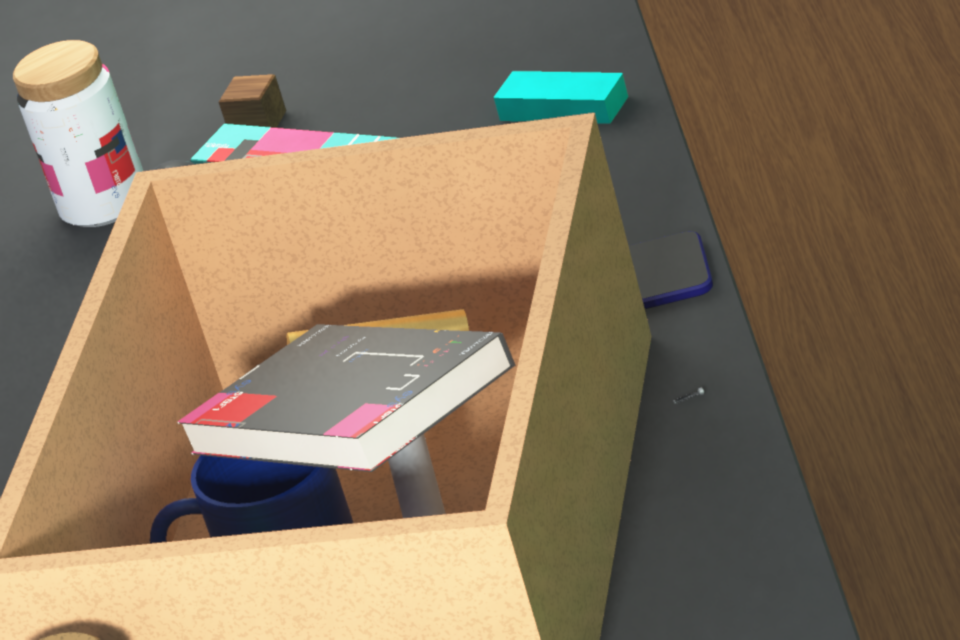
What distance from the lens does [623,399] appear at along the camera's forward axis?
6.557ft

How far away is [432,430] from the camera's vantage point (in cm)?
206.8

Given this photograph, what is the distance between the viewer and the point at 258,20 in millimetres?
2594

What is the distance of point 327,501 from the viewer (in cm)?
189.1

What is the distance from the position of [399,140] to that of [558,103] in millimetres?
324

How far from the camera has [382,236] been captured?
2070mm

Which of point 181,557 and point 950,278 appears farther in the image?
point 950,278

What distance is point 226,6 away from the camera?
262.7 centimetres

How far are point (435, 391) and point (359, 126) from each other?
24.60 inches

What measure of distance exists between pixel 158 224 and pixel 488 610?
46.0 centimetres

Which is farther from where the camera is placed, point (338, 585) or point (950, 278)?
point (950, 278)

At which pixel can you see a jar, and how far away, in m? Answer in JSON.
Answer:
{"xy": [77, 131], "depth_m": 2.336}

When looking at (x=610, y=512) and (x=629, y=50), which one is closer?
(x=610, y=512)

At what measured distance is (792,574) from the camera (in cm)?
187.3

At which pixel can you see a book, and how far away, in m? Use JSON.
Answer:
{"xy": [347, 395], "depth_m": 1.850}

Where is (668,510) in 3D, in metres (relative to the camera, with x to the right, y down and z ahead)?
(0.112, 0.113, 1.949)

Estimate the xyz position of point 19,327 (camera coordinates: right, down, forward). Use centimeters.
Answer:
(-32.2, 0.5, 229.7)

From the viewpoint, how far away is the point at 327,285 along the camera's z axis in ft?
6.886

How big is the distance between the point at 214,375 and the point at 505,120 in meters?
0.346
